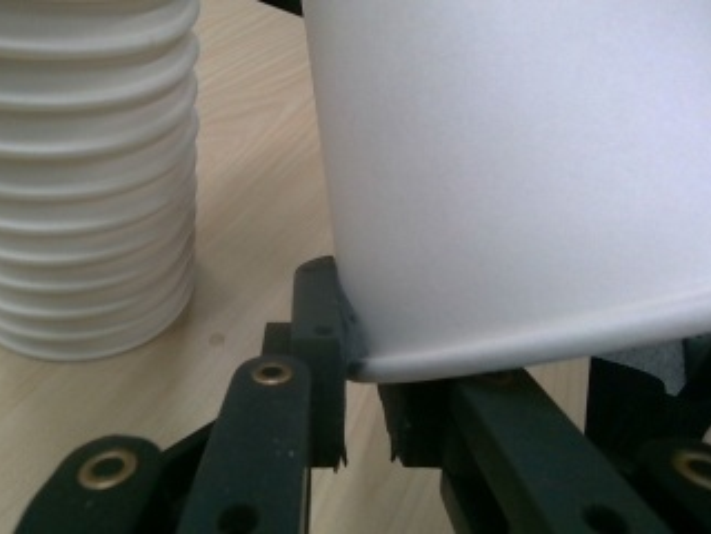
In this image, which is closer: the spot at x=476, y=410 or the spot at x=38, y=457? spot at x=476, y=410
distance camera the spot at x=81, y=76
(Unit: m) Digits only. 0.107
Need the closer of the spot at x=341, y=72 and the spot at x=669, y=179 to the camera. spot at x=669, y=179
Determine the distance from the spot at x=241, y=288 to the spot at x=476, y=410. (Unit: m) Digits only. 0.165
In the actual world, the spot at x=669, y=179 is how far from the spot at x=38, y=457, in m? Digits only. 0.176
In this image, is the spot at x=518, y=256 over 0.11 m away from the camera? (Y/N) N.
